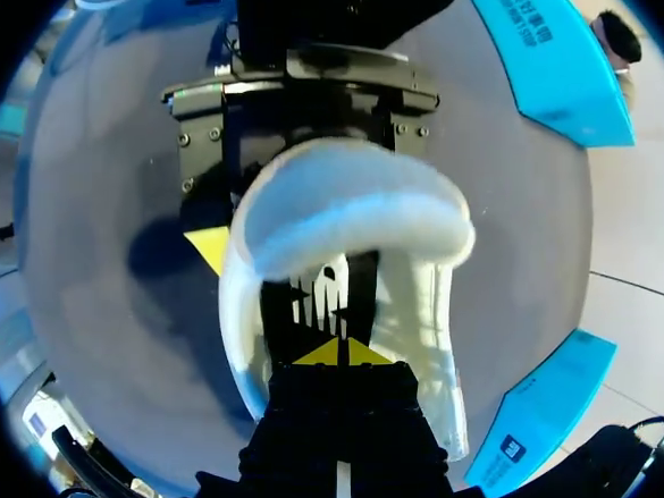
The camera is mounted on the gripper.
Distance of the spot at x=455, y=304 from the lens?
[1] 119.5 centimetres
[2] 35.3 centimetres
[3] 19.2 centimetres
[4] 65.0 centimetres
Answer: [3]
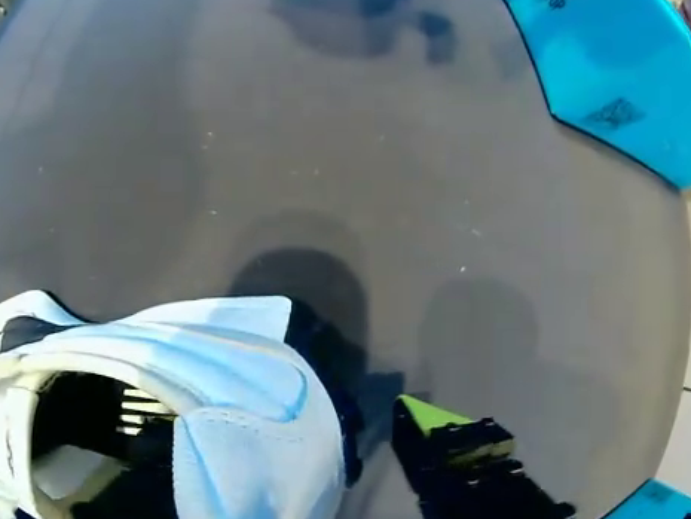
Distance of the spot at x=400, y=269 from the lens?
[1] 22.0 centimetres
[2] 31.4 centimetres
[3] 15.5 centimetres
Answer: [3]
